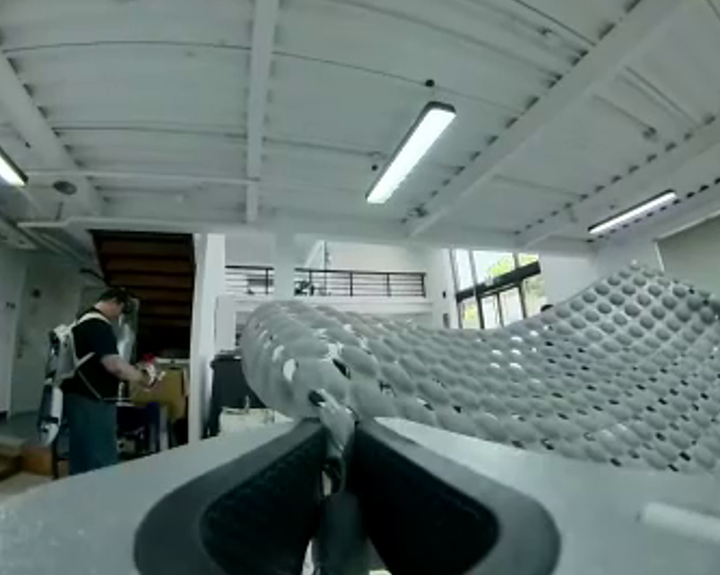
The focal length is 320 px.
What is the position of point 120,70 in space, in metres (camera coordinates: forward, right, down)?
(1.405, -1.427, -1.289)

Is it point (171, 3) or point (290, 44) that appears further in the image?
point (290, 44)

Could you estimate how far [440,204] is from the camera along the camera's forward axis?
3235 mm

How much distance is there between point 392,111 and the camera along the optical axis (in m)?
2.085

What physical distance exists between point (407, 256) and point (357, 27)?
4093 millimetres

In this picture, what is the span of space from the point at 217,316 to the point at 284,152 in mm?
2818

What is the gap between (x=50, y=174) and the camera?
72.64 inches

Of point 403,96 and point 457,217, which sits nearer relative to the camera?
point 403,96

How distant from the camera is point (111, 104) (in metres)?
1.642

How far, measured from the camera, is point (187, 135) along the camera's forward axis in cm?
209.6

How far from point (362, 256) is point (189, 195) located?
289.2cm

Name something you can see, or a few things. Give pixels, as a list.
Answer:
- mat [556,362]

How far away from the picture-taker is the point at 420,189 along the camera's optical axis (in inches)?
124.93

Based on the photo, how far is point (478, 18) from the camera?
1.371 meters

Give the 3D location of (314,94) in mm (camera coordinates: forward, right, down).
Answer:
(1871, -280, -1246)

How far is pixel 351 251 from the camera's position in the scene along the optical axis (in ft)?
16.933

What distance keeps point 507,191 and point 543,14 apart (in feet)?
6.902

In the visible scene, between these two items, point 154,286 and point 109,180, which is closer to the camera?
point 109,180
